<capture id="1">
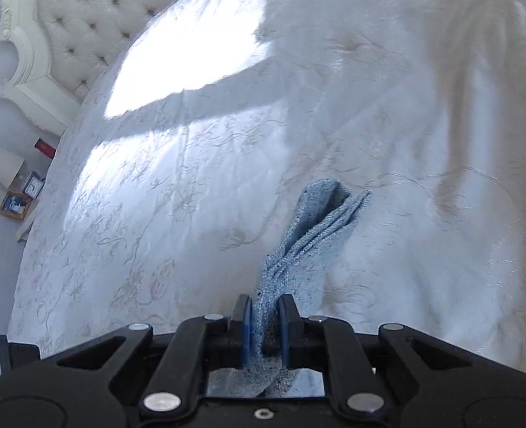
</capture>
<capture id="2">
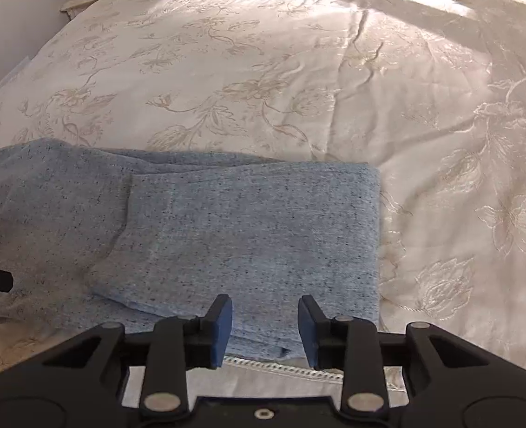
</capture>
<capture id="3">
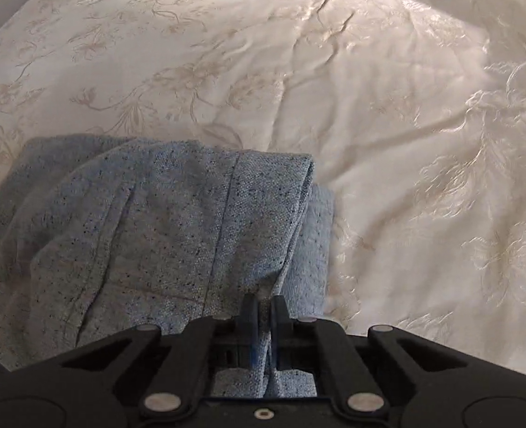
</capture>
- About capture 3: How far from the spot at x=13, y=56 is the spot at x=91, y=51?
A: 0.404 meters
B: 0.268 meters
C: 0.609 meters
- B
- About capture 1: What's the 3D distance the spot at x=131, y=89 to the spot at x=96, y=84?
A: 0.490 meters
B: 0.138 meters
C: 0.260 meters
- A
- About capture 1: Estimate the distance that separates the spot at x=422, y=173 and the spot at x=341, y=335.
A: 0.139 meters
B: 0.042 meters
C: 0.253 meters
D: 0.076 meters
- C
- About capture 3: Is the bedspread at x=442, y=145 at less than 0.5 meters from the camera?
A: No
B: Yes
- B
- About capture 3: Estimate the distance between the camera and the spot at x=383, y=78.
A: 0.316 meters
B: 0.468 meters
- A
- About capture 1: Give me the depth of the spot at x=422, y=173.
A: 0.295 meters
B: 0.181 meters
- A
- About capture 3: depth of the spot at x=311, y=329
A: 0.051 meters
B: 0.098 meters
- B
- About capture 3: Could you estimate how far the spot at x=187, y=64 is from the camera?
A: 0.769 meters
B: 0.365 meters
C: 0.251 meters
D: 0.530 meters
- B
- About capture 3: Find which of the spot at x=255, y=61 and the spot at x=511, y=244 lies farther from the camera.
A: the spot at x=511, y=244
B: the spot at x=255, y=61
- B
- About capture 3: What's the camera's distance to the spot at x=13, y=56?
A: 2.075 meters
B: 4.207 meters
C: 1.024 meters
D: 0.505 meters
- D
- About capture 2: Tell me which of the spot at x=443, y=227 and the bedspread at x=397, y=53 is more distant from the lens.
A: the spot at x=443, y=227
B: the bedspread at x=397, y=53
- B
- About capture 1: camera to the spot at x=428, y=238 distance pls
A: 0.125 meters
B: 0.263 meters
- B
